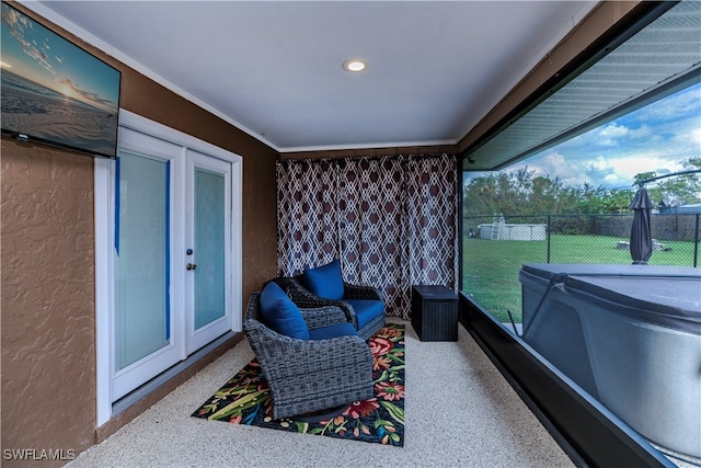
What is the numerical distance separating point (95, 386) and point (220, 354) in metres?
1.26

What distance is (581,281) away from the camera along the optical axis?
6.47 ft

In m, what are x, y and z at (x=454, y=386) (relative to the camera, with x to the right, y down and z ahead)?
(0.84, 1.23, 2.40)

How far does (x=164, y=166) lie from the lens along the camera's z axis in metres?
2.45

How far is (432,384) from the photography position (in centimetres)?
244

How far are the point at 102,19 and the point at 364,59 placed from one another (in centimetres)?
149

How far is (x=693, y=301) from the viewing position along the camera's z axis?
1.25m

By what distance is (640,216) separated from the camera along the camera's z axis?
1510mm

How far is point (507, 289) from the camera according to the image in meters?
2.93

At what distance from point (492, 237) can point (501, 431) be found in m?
1.93

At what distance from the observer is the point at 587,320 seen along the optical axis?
190 centimetres

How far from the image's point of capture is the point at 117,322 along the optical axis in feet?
6.81

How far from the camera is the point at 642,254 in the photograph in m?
1.52

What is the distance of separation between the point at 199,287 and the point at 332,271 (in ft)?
4.70

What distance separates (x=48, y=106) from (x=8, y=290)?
91cm

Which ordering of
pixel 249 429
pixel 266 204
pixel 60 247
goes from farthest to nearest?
pixel 266 204 > pixel 249 429 > pixel 60 247

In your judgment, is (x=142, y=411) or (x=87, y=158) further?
(x=142, y=411)

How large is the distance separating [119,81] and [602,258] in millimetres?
3109

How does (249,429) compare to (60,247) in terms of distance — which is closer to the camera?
(60,247)

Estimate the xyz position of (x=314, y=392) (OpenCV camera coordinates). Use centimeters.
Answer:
(-24, 109, 202)

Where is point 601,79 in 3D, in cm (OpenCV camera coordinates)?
(149, -92, 176)

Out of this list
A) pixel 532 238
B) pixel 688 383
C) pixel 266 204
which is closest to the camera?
pixel 688 383
